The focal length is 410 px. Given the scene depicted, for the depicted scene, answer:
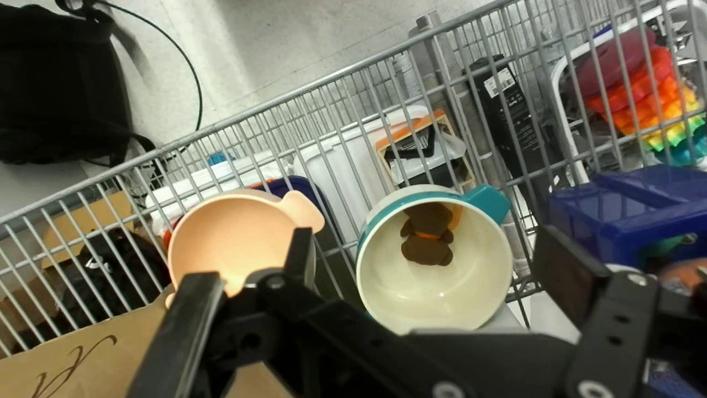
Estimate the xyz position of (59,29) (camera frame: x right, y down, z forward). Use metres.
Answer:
(-0.549, -0.318, 0.760)

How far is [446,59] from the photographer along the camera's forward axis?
33.41 inches

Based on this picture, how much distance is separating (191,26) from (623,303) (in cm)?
110.5

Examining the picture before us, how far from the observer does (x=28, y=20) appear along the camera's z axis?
71.1 centimetres

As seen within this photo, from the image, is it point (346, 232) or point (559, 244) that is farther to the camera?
point (346, 232)

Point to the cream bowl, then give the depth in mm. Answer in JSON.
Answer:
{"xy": [442, 302], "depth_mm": 366}

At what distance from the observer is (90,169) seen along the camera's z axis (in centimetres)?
102.5

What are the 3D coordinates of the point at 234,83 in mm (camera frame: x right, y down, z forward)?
(-300, -295, 1029)

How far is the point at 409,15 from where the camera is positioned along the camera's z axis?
0.987 meters

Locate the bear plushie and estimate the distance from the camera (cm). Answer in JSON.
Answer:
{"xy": [426, 237], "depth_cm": 34.9}

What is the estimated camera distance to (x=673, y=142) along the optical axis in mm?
720

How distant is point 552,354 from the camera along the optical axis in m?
0.088

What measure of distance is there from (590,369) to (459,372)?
2.3 cm

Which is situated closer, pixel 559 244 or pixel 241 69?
pixel 559 244

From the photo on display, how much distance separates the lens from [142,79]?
1028 millimetres

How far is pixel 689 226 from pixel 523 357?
0.208 m

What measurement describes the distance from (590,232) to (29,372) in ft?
1.542

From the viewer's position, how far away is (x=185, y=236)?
0.336m

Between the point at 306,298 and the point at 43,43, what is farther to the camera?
the point at 43,43
